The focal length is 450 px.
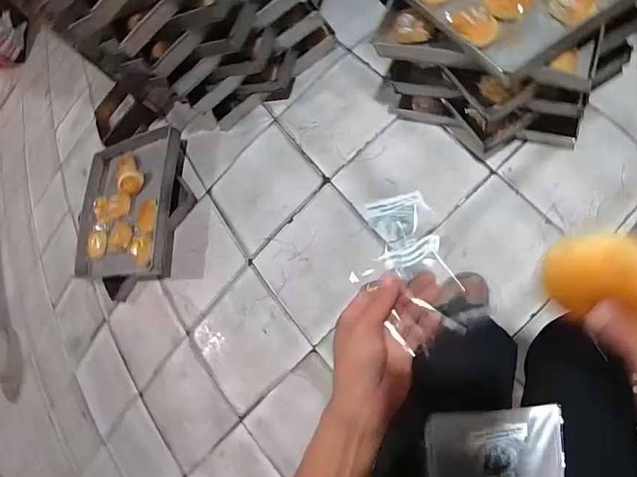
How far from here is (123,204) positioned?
1412mm

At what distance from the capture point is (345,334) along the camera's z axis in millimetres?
399

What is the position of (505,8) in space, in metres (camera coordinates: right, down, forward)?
(0.320, -0.438, 0.707)

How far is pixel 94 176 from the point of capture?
149.4 cm

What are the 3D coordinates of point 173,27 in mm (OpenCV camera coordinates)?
(-382, -491, 965)

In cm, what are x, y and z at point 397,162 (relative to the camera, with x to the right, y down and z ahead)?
(19.2, -19.0, 109.2)

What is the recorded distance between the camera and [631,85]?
87.0 centimetres

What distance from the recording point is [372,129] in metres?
1.148

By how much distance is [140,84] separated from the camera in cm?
156.9

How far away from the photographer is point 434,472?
38.9cm

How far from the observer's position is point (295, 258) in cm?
115.9

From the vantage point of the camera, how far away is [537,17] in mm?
721
